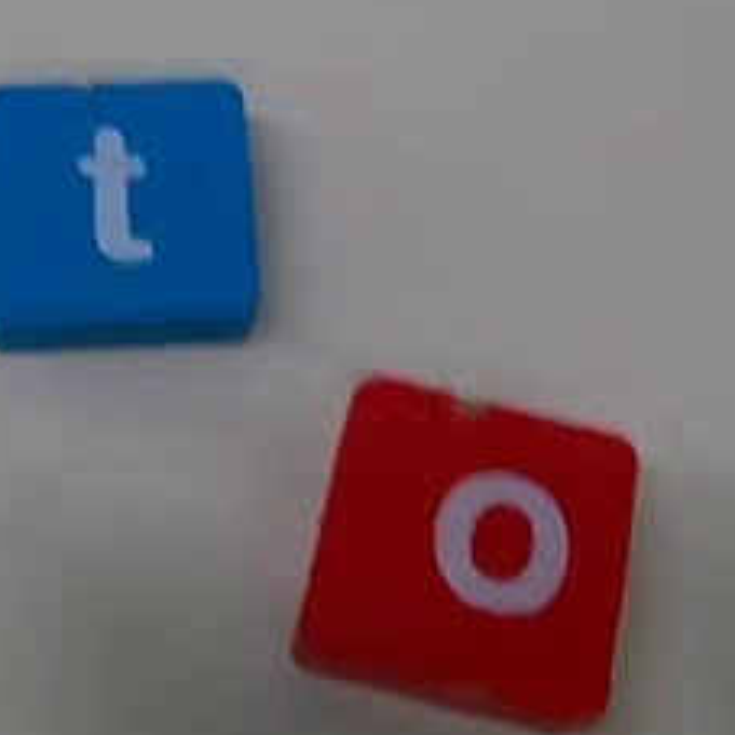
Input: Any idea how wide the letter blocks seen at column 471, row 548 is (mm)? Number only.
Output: 31
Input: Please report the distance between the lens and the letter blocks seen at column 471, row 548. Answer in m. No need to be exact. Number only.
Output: 0.13
